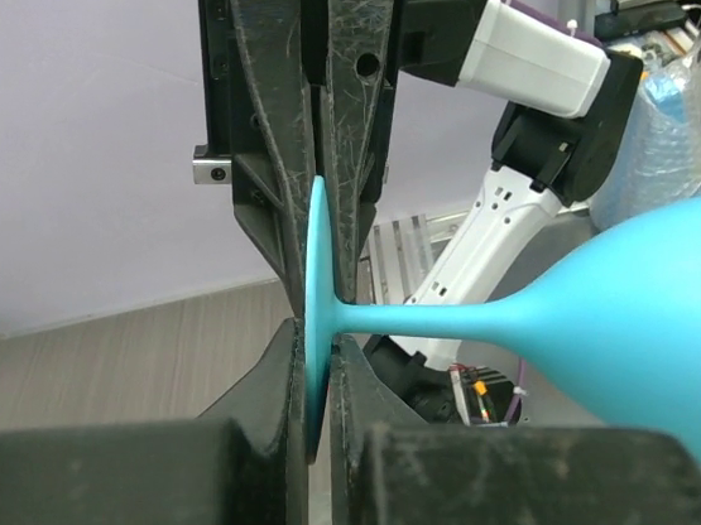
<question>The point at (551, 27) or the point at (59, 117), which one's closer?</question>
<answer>The point at (551, 27), it seems.</answer>
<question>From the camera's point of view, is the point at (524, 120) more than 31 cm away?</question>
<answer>yes</answer>
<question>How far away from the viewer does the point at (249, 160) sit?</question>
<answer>About 19.7 cm from the camera.</answer>
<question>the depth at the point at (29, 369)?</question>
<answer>Around 84.7 cm.</answer>
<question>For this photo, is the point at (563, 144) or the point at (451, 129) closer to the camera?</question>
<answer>The point at (563, 144) is the nearer one.</answer>
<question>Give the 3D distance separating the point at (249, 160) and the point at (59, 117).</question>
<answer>That's roughly 58.0 cm.</answer>
